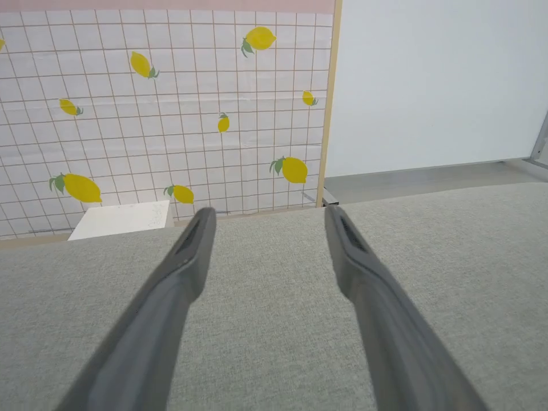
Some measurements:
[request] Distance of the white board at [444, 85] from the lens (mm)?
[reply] Roughly 1039 millimeters
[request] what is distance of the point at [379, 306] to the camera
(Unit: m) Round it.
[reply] Roughly 0.07 meters
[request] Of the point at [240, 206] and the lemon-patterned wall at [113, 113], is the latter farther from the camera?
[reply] No
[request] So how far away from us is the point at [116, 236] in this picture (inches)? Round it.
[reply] Roughly 12 inches
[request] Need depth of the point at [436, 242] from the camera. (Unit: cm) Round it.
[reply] Roughly 28 centimeters
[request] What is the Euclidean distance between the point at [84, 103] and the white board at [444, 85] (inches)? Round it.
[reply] Roughly 47 inches
